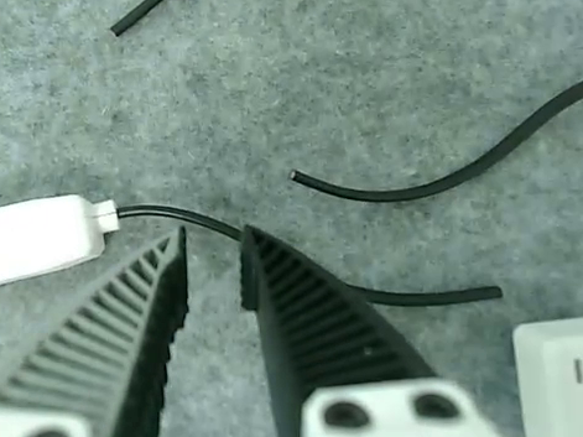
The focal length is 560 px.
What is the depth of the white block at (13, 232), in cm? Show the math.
Physical size ≈ 2.2 cm
Opposite edges: (8, 206), (24, 278)
Size in the image = √((24 - 8)² + (278 - 206)²) = 74 px
Distance from the camera = focal length · physical size / size in the image = 560 · 2.2 / 74 = 16.6 cm
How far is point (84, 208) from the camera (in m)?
0.169
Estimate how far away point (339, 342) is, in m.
0.094
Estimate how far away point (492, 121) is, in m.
0.200
